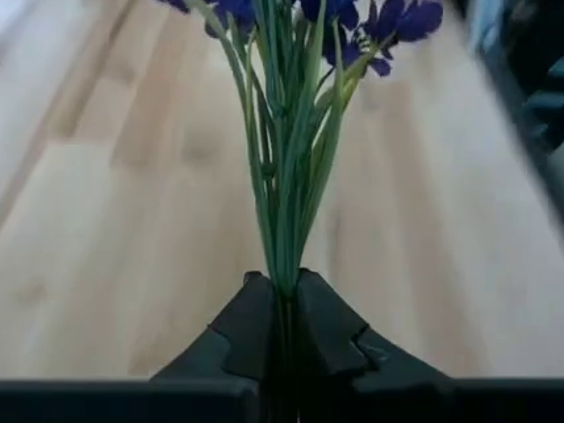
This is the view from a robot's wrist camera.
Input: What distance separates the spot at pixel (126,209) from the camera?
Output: Depth: 9.2 in.
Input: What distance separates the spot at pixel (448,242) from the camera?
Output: Depth: 9.9 in.
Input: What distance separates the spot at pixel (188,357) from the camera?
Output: Depth: 2.5 in.
